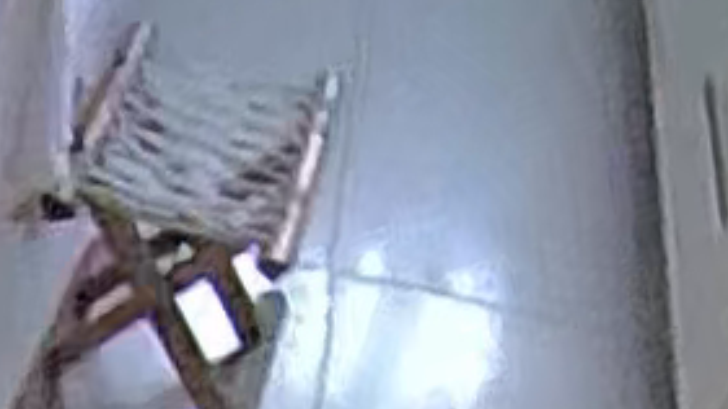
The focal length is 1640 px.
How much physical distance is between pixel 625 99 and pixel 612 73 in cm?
11.4

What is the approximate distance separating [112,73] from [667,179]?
724 millimetres

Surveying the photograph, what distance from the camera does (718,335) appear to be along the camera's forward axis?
4.936ft

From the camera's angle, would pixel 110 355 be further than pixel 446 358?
No

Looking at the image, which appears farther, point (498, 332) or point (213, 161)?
point (498, 332)

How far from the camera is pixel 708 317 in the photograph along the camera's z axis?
1501mm

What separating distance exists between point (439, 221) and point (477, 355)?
0.882 feet

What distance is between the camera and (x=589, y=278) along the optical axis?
6.752 feet

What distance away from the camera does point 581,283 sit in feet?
6.740

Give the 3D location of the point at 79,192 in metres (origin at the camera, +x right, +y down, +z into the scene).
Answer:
(-0.243, -0.010, 1.385)

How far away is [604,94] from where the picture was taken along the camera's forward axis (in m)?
2.405

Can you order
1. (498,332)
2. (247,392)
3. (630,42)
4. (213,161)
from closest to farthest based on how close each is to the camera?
(213,161)
(247,392)
(498,332)
(630,42)

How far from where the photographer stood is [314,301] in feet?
5.911

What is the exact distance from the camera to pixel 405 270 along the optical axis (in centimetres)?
194.9

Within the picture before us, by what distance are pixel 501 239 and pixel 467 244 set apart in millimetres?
64

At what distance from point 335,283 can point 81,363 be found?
0.346m

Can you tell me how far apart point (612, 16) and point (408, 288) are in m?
0.785

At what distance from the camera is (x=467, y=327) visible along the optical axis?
190.9 cm

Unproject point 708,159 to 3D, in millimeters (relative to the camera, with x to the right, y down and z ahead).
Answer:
(363, -48, 1796)

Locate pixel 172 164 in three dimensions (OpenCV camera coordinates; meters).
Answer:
(-0.170, -0.036, 1.454)

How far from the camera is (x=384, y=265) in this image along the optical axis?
192.4 centimetres

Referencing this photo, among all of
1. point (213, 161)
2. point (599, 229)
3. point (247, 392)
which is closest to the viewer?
point (213, 161)

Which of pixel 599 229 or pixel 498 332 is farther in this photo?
pixel 599 229
